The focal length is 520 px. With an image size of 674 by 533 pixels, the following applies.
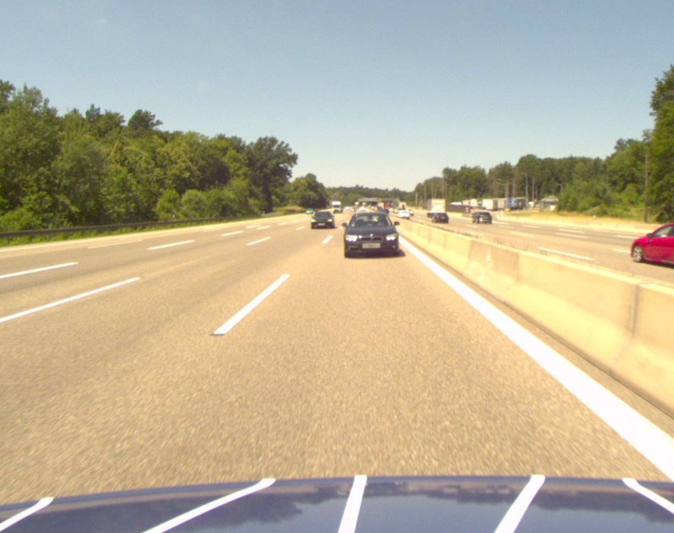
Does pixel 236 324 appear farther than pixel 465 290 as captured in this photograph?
No

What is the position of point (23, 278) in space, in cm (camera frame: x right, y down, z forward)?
(-851, 24, 1477)

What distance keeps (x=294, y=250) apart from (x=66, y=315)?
1236cm

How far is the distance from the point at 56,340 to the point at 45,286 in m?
6.38

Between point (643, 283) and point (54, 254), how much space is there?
21925mm

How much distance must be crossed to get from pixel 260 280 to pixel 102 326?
16.1 ft

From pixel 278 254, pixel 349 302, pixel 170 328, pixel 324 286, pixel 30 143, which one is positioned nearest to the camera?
pixel 170 328

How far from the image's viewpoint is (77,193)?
156ft

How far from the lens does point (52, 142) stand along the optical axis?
149 feet

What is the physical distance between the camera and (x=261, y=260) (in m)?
17.5

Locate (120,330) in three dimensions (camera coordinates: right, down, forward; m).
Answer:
(-3.12, 0.88, 7.87)

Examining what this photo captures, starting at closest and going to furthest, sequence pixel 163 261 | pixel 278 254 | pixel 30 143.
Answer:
pixel 163 261 → pixel 278 254 → pixel 30 143

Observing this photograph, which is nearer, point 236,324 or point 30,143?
point 236,324

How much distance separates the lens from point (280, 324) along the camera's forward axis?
7818mm

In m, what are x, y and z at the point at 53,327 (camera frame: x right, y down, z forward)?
(-4.27, 0.87, 8.26)

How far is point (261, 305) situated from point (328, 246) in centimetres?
1339

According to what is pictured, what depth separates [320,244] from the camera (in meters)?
24.6

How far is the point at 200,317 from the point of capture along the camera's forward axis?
867 centimetres

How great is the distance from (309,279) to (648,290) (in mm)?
7933

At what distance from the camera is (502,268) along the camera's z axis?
28.4 ft

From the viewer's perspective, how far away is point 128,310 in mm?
9414

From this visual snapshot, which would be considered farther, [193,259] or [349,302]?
[193,259]

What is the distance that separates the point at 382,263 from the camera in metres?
15.7
